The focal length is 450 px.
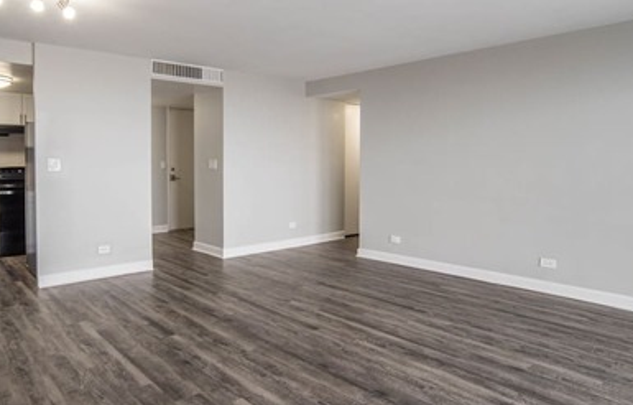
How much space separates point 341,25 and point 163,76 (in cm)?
243

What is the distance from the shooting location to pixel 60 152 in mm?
4464

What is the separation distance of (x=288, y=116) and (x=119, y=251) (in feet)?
10.7

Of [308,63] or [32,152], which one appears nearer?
[32,152]

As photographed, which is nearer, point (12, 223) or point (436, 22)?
point (436, 22)

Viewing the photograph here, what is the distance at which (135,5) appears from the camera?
330 centimetres

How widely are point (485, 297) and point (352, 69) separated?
3302 millimetres

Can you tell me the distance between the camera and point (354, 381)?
2857 mm

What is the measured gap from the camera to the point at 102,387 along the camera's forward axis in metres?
2.53

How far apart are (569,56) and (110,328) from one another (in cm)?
499

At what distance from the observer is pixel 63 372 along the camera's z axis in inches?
105

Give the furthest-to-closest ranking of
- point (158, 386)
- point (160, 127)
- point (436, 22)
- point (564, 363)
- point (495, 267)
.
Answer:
point (160, 127)
point (495, 267)
point (436, 22)
point (564, 363)
point (158, 386)

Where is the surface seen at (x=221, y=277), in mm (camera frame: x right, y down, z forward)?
(-1143, 863, 5098)

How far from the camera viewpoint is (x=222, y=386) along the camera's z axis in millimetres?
2654

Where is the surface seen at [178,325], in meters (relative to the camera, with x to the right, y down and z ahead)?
(-1.16, 1.00, 3.57)

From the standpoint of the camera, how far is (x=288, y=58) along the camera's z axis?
538cm

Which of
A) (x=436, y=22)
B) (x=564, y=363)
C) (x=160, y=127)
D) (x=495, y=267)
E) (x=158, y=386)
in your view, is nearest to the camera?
(x=158, y=386)

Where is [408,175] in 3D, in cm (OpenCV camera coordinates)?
(113, -37, 605)

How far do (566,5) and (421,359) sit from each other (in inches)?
119

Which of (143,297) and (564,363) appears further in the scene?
(143,297)

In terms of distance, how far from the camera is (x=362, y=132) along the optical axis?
6447mm

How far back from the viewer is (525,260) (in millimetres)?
5222

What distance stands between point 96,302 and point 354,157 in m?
5.32
